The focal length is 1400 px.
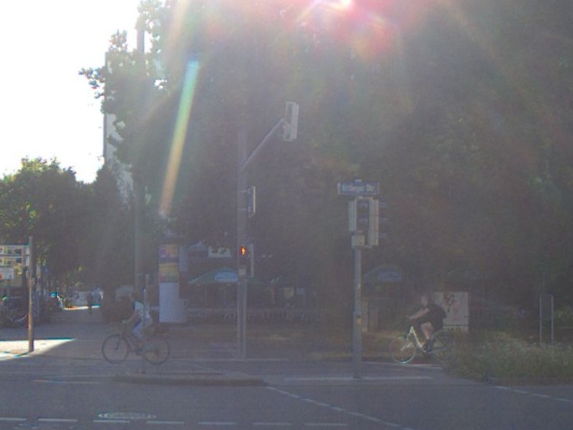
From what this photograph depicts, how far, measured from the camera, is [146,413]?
19.0 meters

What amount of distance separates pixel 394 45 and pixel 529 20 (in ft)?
16.1

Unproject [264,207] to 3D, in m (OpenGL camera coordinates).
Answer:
(-0.73, 0.25, -46.12)

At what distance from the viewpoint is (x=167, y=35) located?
5168 centimetres

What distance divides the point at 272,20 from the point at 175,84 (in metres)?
4.17

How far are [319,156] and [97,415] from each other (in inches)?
1053

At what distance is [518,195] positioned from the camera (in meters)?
44.6

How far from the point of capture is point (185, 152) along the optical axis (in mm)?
46290

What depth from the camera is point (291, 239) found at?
156ft

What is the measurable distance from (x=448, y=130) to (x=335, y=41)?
5108 millimetres

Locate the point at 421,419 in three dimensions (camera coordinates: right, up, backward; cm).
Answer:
(180, -261, -1887)

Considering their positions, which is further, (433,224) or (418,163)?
(433,224)

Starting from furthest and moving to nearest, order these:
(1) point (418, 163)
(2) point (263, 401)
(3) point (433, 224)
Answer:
(3) point (433, 224) → (1) point (418, 163) → (2) point (263, 401)

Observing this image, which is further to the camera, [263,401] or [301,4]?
[301,4]

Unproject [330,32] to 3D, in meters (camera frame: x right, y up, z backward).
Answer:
(1.36, 5.51, -45.15)

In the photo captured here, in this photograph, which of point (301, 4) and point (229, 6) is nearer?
point (301, 4)

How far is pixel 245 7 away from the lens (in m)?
50.5

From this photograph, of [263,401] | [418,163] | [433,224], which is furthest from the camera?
[433,224]

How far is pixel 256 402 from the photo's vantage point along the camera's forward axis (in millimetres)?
20956

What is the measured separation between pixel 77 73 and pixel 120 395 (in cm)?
3175

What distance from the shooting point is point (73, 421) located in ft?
57.7

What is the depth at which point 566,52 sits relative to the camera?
44.4 meters

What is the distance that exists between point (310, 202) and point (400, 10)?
6.25 m
